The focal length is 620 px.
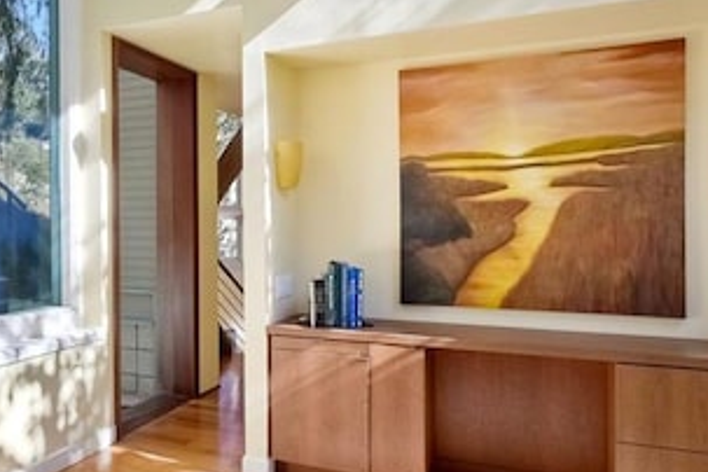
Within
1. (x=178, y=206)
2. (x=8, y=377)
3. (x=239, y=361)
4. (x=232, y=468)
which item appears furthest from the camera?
(x=239, y=361)

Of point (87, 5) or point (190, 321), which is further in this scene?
point (190, 321)

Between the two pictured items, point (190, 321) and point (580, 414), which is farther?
point (190, 321)

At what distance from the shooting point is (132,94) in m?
4.42

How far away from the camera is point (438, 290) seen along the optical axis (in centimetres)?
333

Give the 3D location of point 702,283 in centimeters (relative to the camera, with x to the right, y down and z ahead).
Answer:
(146, 21, 309)

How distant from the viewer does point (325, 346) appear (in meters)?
3.04

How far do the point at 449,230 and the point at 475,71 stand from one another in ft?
2.61

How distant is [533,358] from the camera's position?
328 centimetres

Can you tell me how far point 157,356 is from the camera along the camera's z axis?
4500mm

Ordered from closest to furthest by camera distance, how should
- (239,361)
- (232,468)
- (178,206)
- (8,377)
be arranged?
(8,377)
(232,468)
(178,206)
(239,361)

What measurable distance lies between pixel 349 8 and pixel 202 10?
0.79m

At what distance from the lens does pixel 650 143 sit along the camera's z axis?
3.08 metres

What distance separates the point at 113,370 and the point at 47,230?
919mm

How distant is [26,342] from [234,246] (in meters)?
3.50

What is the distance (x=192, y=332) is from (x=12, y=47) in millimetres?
2331

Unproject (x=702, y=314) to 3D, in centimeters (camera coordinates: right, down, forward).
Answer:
(146, 34, 310)

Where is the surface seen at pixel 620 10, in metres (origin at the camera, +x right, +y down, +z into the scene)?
(1.03, -0.91, 2.79)

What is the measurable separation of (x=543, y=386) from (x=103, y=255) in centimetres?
242

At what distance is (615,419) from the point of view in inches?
109

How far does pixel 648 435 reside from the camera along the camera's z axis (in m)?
2.74

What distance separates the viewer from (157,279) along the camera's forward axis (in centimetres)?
444

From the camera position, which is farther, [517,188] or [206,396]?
[206,396]
